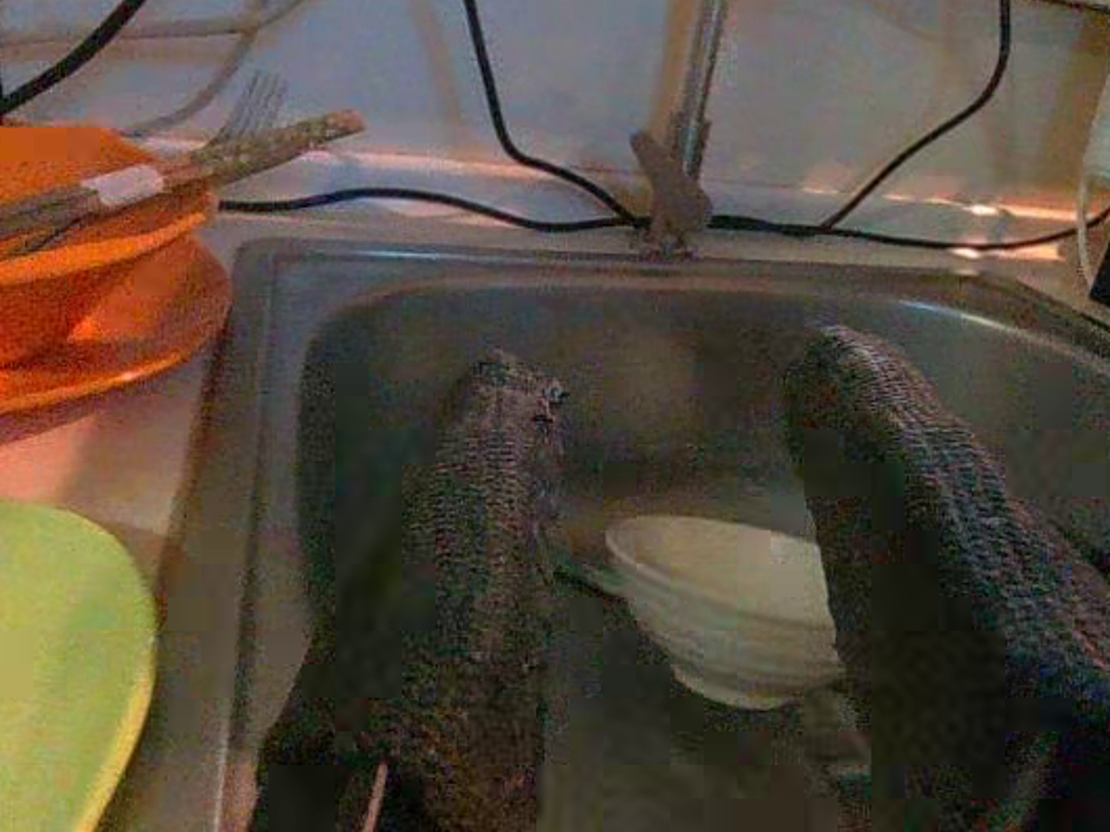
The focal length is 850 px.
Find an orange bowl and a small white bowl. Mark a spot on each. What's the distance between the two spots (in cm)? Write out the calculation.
Orange bowl: pixel (5, 307), depth ~ 26.3 cm
Small white bowl: pixel (744, 648), depth ~ 39.8 cm
Difference in the image plane ~ 29.8 cm
Depth difference = 39.8 - 26.3 = 13.5 cm
Distance = sqrt(difference in the image plane**2 + depth difference**2) = sqrt(29.8**2 + 13.5**2) = 32.7 cm
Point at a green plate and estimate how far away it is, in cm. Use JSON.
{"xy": [42, 602], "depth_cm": 20.0}
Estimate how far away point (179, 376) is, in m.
0.321
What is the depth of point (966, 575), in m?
0.063
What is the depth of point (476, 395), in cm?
8.6
